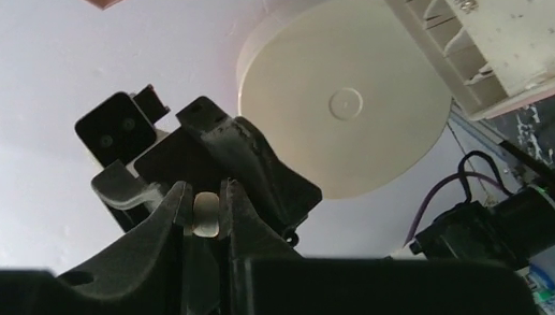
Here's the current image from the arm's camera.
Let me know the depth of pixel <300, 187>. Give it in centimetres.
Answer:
21.4 centimetres
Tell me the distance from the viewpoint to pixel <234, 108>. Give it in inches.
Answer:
29.6 inches
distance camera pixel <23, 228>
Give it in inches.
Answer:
31.9 inches
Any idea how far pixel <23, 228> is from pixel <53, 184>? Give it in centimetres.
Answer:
11.5 centimetres
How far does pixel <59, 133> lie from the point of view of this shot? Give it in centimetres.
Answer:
73.7 centimetres
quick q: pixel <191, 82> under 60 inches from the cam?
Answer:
Yes
